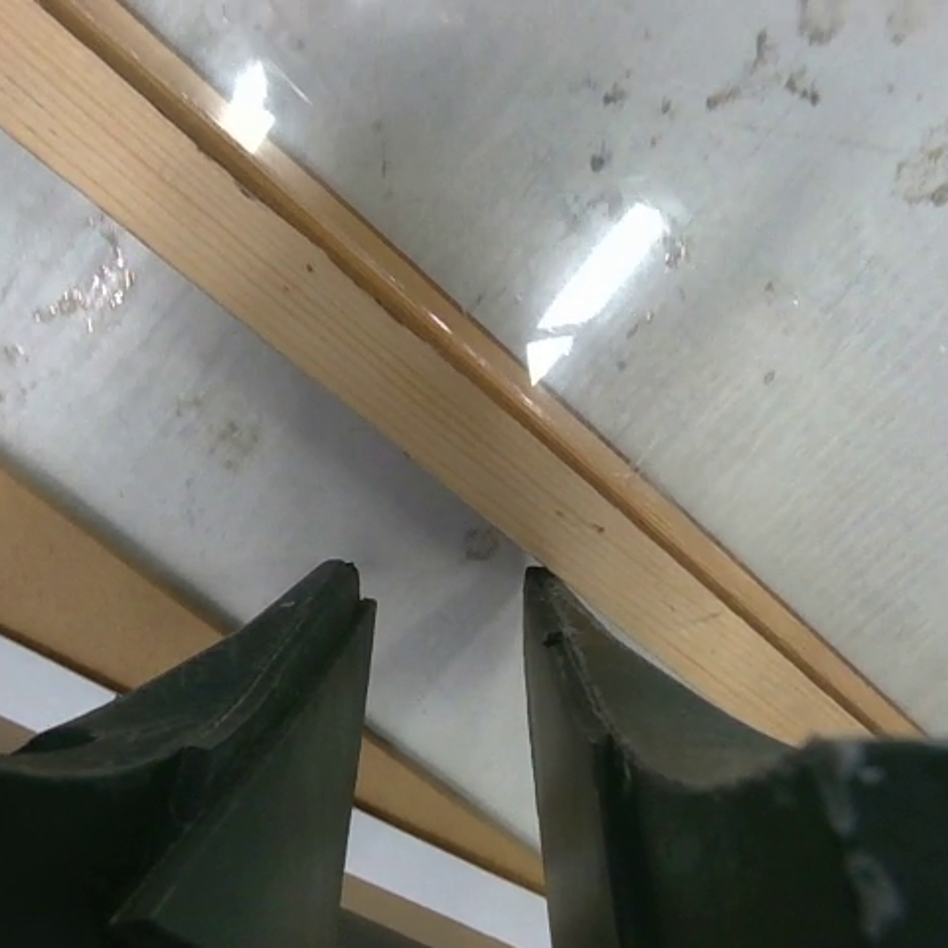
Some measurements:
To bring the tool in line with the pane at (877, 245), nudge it right.
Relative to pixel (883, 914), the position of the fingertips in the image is higher.
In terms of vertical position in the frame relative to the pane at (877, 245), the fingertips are further down.
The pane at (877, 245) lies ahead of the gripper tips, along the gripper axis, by 3.8 centimetres.
